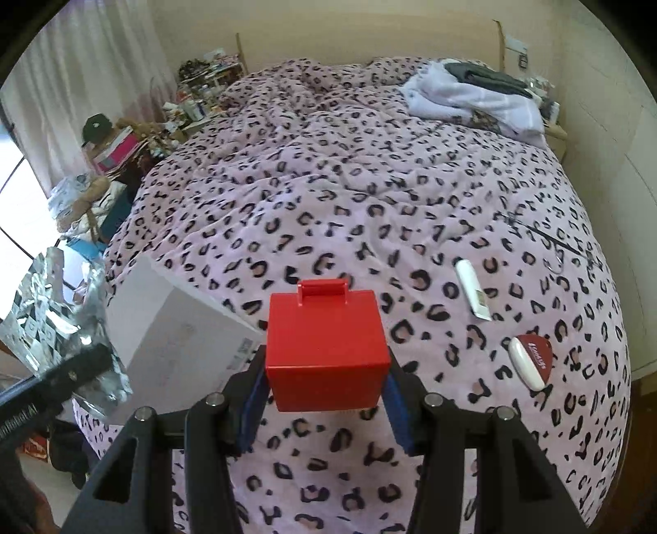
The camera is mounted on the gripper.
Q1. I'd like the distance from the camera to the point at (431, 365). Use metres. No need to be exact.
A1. 0.32

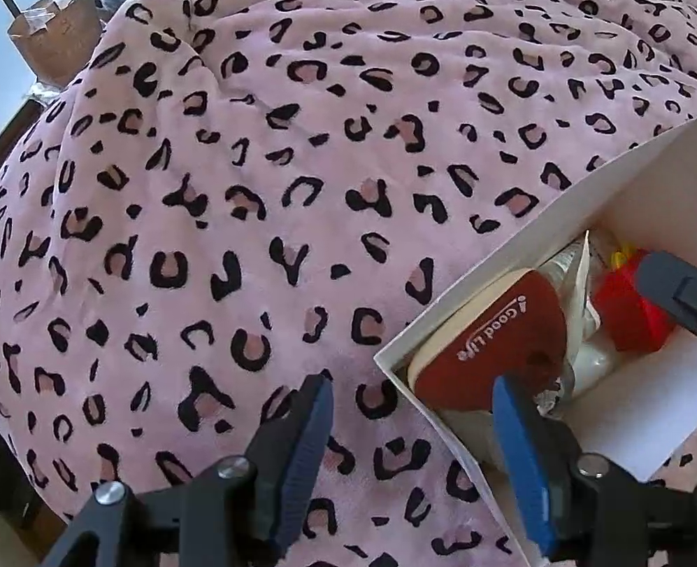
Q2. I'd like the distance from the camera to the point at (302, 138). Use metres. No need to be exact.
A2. 0.35

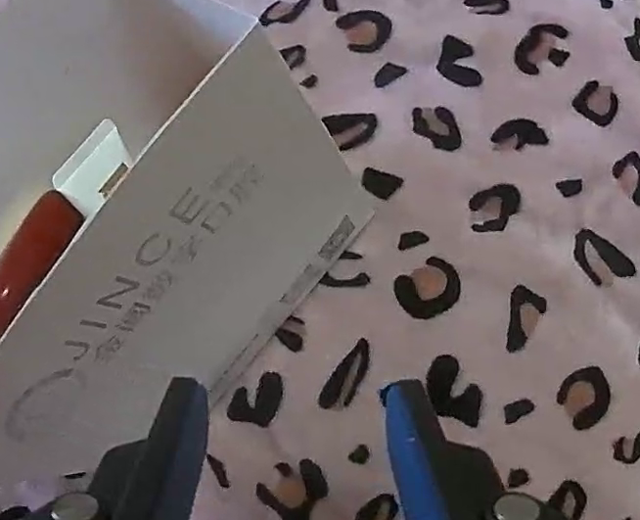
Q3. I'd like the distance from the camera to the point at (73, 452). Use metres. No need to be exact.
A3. 0.23

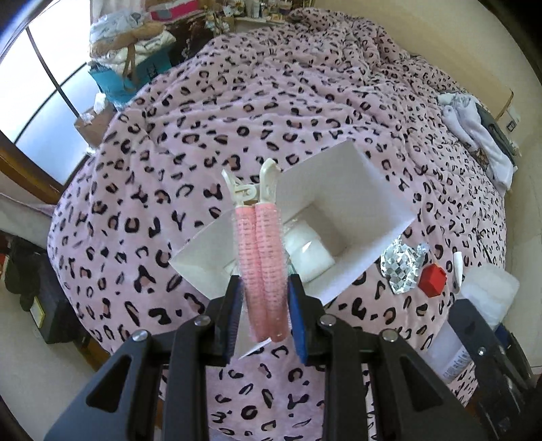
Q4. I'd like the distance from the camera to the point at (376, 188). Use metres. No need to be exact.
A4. 0.18

